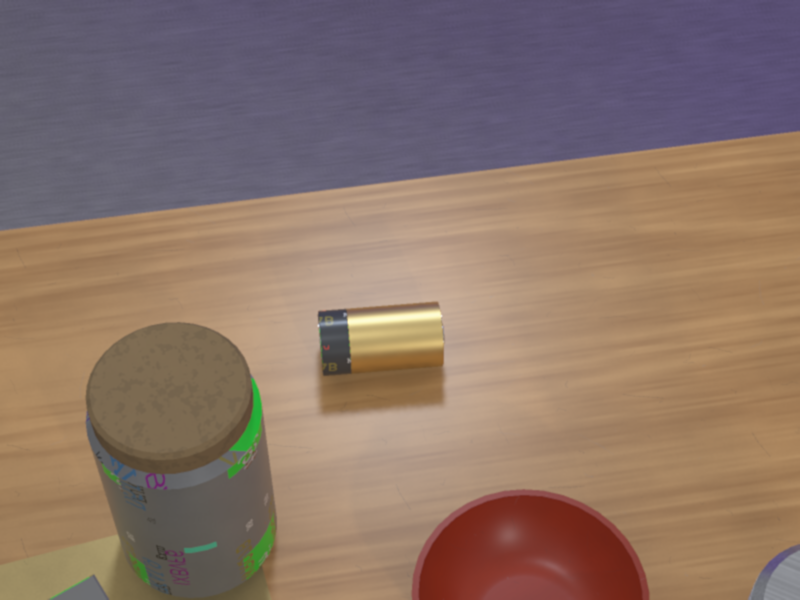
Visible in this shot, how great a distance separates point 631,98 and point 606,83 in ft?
0.146

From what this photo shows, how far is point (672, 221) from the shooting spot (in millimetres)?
818

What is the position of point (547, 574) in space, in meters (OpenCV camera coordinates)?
(0.068, 0.126, 0.685)

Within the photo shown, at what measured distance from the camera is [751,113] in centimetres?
209.4

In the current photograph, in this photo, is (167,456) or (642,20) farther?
(642,20)

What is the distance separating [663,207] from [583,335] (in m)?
0.101

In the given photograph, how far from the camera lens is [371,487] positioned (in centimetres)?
71.7

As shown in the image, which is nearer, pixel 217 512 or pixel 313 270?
pixel 217 512

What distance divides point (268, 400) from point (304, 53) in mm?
1478

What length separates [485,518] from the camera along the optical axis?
0.682m

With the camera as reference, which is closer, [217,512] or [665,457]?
[217,512]

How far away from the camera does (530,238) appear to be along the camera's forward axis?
31.93 inches

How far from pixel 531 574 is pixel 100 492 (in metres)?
0.209

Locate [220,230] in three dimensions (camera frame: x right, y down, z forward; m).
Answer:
(-0.098, -0.038, 0.814)

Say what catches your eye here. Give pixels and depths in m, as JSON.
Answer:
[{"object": "jar", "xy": [183, 458], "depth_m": 0.586}]

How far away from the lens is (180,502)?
0.606m

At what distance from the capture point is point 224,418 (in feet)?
1.948

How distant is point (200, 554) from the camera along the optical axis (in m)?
0.643
